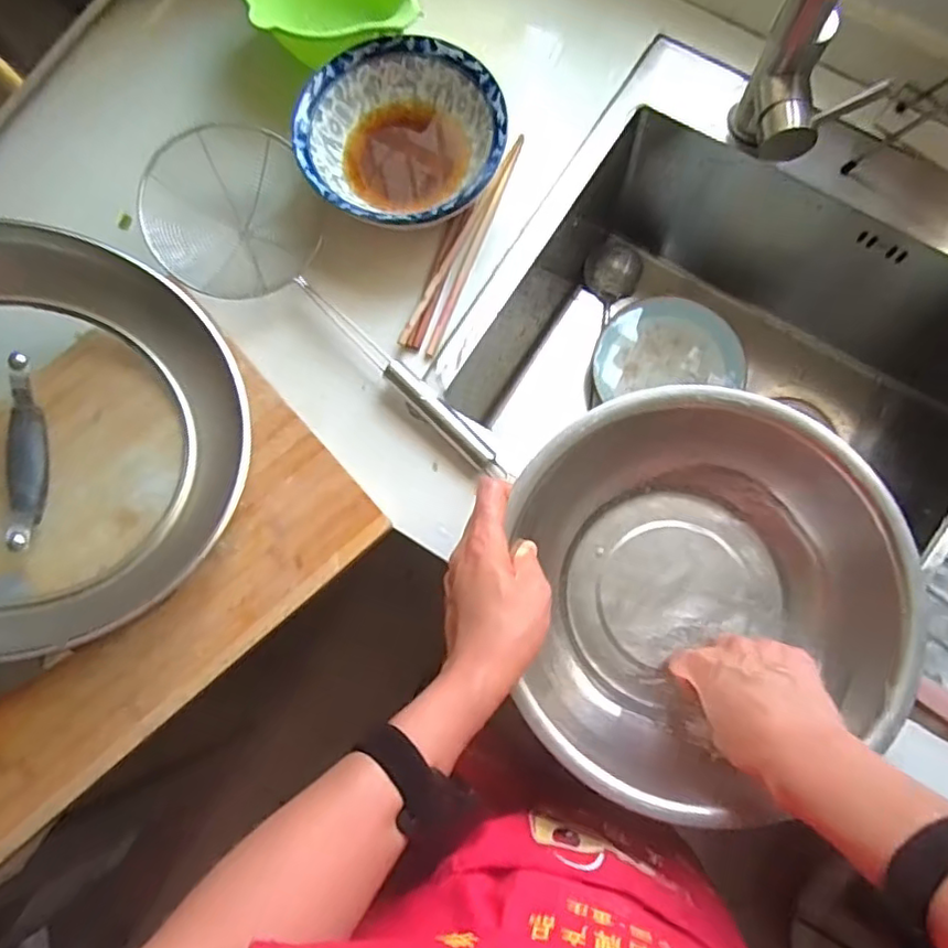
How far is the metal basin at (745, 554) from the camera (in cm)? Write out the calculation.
Edges: (715, 386), (715, 828)
True span: about 32.7 cm
Span in pixels = 828 - 386 = 442 px
Focal length: about 670 px
Distance = focal length * true span / span in pixels = 670 * 32.7 / 442 = 49.6 cm
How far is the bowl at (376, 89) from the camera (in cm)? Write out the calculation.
Edges: (291, 130), (507, 130)
True span: about 19.1 cm
Span in pixels = 507 - 291 = 216 px
Distance = focal length * true span / span in pixels = 670 * 19.1 / 216 = 59.2 cm
